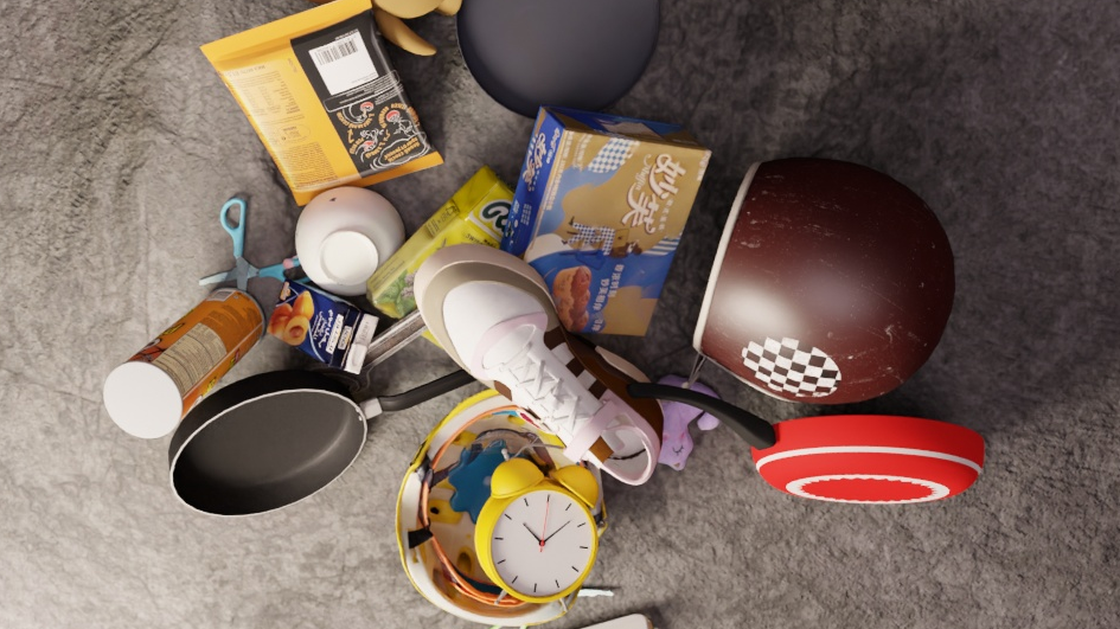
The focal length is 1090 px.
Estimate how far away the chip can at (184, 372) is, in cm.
107.3
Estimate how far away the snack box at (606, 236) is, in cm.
103.5
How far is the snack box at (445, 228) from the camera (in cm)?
108.6
